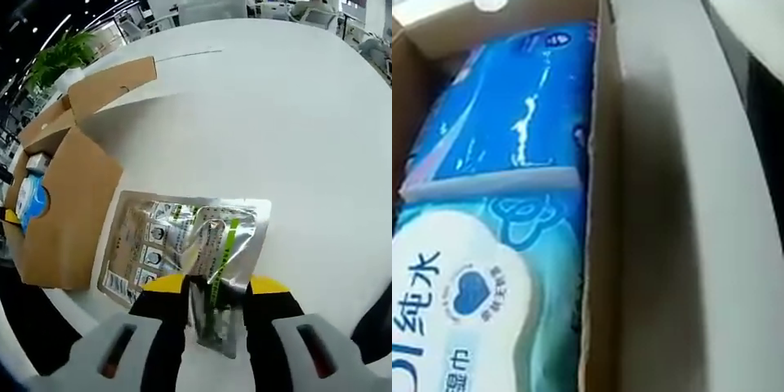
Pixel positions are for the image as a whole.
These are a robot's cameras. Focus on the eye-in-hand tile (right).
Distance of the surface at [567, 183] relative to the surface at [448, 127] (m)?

0.080 metres

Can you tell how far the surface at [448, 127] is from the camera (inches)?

7.5 inches

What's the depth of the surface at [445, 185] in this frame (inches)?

6.6 inches

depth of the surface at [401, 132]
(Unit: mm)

234 millimetres

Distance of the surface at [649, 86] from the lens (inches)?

10.8 inches

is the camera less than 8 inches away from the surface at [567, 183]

yes

